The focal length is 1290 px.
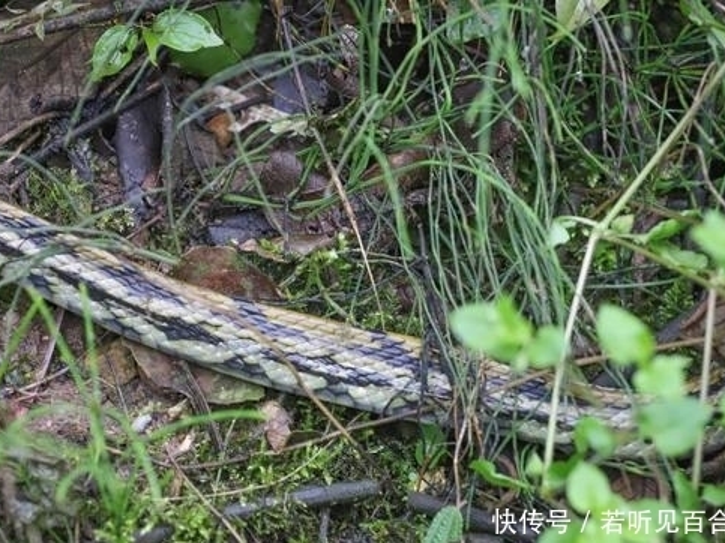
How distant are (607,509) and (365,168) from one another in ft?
4.64

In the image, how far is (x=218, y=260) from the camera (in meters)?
3.03

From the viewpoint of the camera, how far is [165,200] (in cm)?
312

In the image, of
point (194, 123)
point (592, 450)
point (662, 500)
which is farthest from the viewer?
point (194, 123)

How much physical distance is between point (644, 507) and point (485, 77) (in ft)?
3.52

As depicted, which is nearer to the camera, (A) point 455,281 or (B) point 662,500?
(B) point 662,500

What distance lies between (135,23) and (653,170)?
1.27 m

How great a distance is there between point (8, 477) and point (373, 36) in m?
1.23

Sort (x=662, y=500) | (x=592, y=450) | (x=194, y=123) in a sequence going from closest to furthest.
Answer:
(x=662, y=500), (x=592, y=450), (x=194, y=123)

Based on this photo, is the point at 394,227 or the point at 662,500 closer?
the point at 662,500

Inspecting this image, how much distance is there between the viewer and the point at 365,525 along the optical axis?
2.79m

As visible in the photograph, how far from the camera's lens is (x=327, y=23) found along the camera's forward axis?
10.4ft

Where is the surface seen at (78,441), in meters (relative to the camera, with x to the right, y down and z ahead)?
(-0.61, 0.37, 2.78)

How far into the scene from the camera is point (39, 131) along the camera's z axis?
319 centimetres

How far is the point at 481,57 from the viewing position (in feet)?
10.2

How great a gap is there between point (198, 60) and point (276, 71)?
0.31 meters

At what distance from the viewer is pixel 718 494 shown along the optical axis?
213 centimetres

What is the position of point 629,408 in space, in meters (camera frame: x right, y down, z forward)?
(0.57, 0.29, 2.79)

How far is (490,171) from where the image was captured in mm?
2895

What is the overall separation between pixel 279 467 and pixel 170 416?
277 millimetres

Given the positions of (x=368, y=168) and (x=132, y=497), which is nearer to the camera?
(x=132, y=497)

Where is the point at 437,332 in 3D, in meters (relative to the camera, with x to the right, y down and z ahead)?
(0.17, 0.13, 2.85)

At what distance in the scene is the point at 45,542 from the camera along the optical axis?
2587mm
